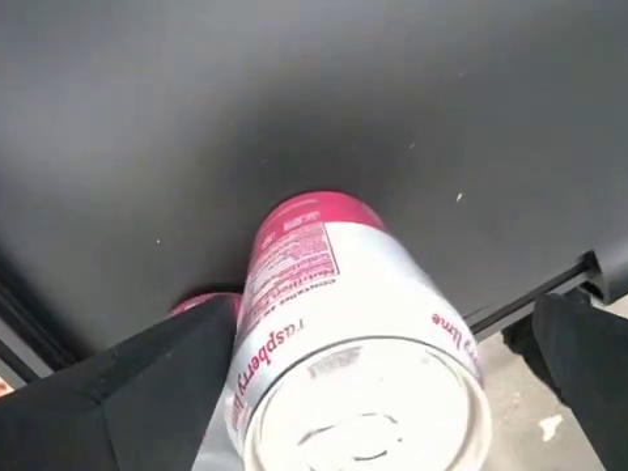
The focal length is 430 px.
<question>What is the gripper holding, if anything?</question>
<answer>Nothing is gripped.</answer>
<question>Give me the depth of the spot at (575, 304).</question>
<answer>About 90 millimeters.</answer>
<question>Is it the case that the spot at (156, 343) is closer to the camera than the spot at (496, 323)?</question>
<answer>Yes.</answer>
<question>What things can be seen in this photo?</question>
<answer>A white and pink drink can, part of another pink-edged item beside it, a dark grey surface, a bit of pale floor and two black gripper fingers are in view.</answer>
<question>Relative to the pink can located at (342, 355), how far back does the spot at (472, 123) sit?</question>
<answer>About 112 millimeters.</answer>
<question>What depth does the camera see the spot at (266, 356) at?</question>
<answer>About 91 millimeters.</answer>
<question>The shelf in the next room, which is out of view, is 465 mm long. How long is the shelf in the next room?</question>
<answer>465 mm</answer>
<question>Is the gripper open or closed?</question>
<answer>It is open.</answer>
